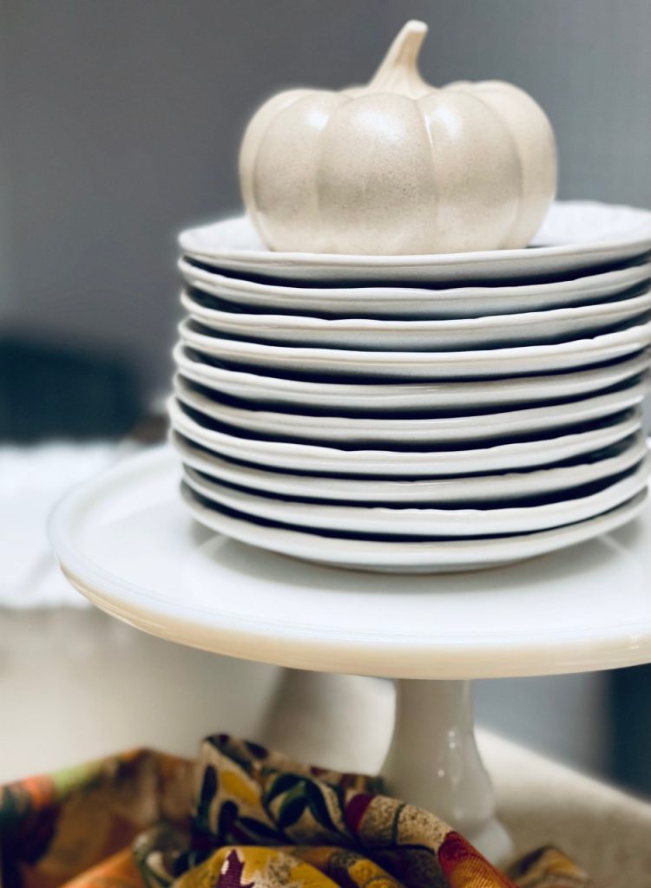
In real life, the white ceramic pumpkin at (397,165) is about 5.3 in long.
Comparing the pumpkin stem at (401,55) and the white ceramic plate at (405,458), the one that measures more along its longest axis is the white ceramic plate.
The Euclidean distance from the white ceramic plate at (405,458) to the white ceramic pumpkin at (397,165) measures 5.0 in.
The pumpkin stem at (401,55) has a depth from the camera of 27.1 in.
